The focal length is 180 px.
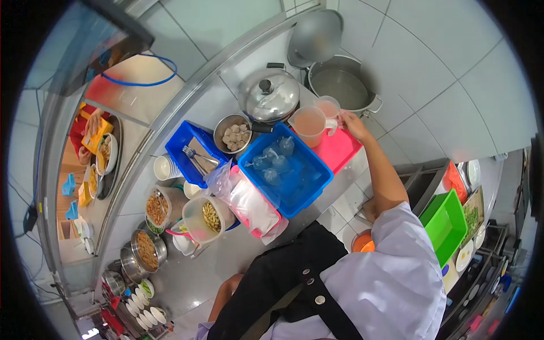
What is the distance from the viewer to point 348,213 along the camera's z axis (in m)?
1.46

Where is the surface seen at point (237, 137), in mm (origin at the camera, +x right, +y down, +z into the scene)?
(-171, -174, 742)

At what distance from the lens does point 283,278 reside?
0.30 meters

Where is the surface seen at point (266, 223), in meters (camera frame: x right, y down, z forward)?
(-0.038, 0.175, 0.640)

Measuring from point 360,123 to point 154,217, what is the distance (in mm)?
909

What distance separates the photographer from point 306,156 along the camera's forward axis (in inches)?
27.76

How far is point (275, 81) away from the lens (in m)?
0.62

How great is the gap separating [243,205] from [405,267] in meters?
0.57

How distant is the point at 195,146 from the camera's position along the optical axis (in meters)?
0.66

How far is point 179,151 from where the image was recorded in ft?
2.05

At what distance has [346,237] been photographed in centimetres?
144.6

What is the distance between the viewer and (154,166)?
0.57 meters

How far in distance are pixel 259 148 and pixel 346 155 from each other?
36.4 cm

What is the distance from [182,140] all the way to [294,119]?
44.4 centimetres

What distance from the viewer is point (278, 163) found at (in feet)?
2.18

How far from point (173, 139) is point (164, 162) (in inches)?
4.44

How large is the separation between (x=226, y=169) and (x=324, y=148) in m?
0.41

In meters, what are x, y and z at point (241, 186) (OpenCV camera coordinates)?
(-0.135, 0.037, 0.679)
